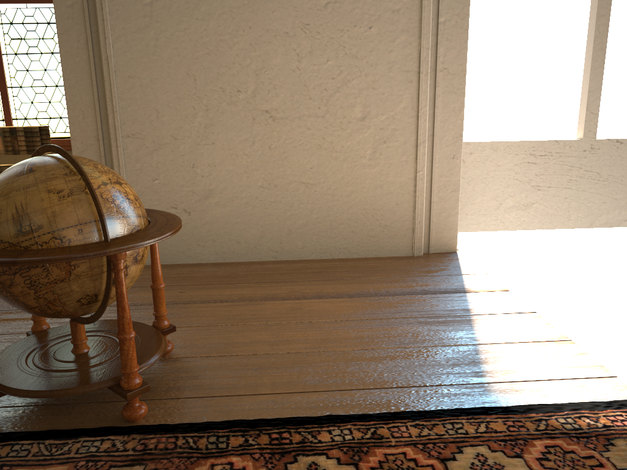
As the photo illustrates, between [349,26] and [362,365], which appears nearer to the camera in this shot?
[362,365]

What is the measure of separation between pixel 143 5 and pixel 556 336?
460cm

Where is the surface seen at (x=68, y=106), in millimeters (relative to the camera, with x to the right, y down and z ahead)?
(-2432, -1380, 5383)

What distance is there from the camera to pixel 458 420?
2820 mm

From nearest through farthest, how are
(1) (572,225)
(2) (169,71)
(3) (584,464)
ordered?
(3) (584,464)
(2) (169,71)
(1) (572,225)

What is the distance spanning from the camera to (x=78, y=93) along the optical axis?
5.36m

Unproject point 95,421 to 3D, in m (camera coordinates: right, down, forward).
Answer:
(-1.17, 0.94, 2.91)

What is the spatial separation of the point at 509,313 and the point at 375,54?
2820 millimetres

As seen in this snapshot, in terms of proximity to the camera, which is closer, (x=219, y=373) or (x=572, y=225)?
(x=219, y=373)

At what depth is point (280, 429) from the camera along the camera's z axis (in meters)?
2.77

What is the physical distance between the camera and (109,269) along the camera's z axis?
2745 mm

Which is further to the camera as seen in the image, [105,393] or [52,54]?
[52,54]

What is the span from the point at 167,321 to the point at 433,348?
1800 mm

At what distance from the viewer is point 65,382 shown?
112 inches

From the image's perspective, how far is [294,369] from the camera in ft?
11.3

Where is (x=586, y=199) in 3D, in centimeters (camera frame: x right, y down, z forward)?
(350, -60, 695)

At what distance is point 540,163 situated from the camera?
679 centimetres

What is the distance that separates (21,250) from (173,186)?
3.07 meters

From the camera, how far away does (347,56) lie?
5.36 meters

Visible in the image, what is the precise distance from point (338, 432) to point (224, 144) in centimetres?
354

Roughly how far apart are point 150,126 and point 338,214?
2.09m

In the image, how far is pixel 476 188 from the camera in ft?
22.4

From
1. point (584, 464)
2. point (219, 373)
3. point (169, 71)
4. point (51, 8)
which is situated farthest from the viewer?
point (51, 8)
